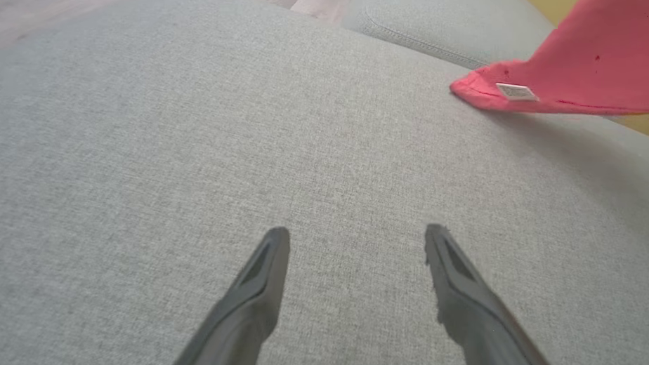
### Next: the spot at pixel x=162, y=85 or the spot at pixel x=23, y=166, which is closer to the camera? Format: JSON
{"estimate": "spot at pixel x=23, y=166"}

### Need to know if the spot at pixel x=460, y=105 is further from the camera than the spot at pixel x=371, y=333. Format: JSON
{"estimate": true}

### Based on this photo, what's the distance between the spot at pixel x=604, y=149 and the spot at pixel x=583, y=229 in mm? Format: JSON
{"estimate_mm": 150}

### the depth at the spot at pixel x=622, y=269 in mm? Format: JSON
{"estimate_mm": 201}

